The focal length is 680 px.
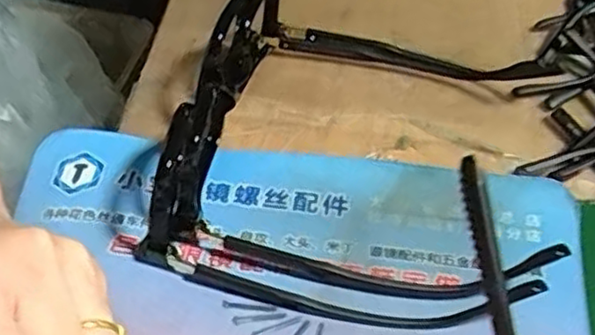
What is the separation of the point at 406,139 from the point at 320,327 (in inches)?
4.48

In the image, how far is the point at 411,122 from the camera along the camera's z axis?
1.109 feet

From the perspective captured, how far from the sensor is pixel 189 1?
0.404 m

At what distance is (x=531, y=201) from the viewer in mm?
290

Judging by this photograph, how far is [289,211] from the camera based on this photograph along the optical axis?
298 mm

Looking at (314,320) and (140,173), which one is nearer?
(314,320)

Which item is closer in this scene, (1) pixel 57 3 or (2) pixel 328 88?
(2) pixel 328 88

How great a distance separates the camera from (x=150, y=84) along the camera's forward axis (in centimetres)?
34.9

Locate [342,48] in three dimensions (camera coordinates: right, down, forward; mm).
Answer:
(25, -63, 369)

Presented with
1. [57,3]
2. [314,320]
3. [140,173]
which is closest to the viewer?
[314,320]

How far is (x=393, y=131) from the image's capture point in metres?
0.336

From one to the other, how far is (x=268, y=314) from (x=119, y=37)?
0.934 m

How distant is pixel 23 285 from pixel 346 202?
14.1cm

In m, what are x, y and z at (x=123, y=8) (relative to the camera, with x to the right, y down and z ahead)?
(-0.276, -0.252, 1.134)

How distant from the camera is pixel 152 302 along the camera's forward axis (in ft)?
0.875

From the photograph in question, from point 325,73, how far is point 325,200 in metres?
0.085

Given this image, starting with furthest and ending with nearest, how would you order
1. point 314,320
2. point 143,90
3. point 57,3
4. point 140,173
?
point 57,3
point 143,90
point 140,173
point 314,320

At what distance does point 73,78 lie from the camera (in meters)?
1.009

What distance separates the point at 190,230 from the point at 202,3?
170mm

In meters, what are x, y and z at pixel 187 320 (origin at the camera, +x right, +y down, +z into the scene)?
(-0.042, 0.059, 0.261)

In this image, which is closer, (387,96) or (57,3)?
(387,96)

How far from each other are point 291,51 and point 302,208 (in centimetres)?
10.3

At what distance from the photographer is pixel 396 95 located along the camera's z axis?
0.350 meters
